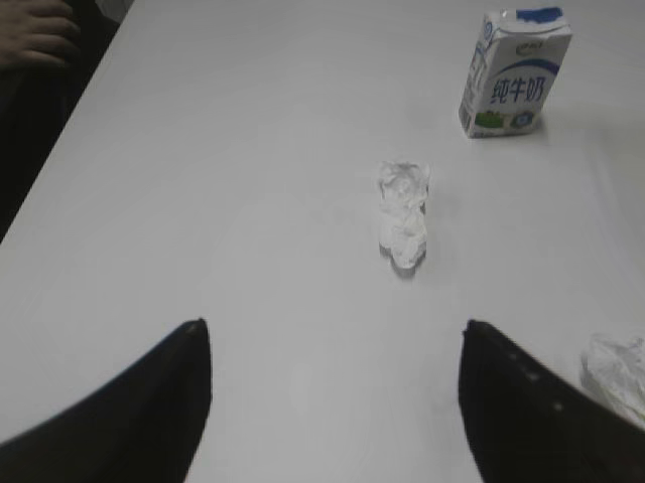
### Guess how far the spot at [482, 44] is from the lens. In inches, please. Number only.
16.4

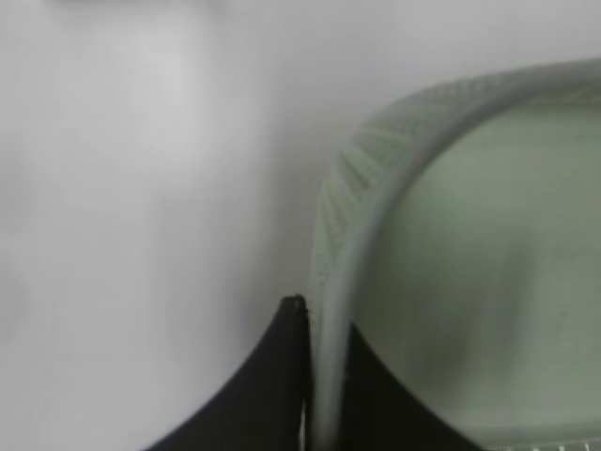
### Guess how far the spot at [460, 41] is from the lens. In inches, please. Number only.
8.3

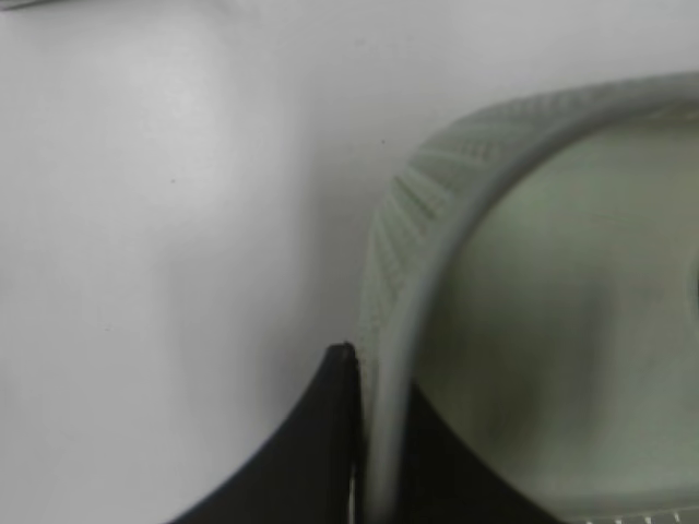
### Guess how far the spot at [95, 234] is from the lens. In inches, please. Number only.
7.5

